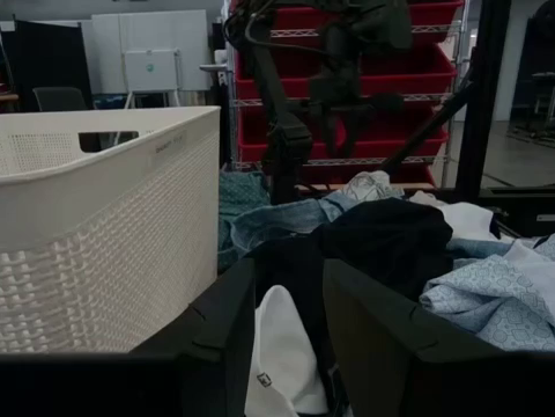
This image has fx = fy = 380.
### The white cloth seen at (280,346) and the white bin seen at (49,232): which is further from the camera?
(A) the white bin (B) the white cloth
(B)

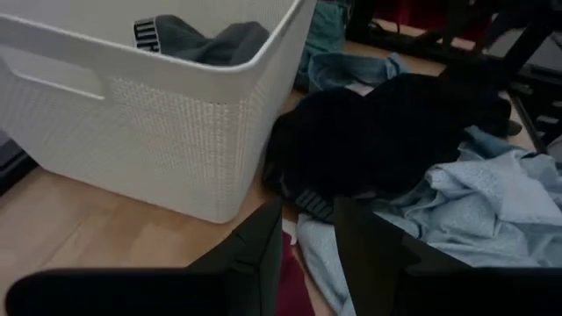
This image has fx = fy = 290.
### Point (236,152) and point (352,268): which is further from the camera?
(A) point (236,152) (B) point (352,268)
(A)

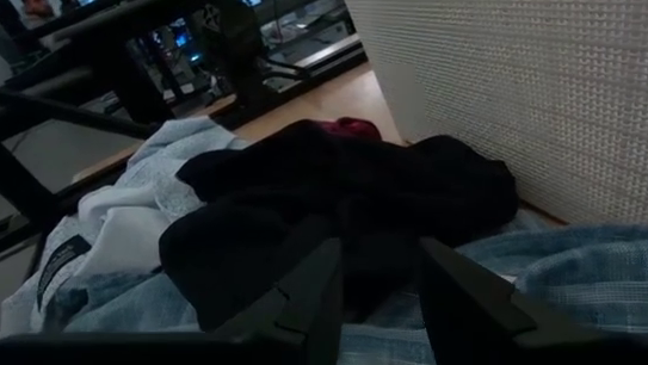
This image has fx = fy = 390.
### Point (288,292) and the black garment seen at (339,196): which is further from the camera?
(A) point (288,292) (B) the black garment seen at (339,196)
(B)

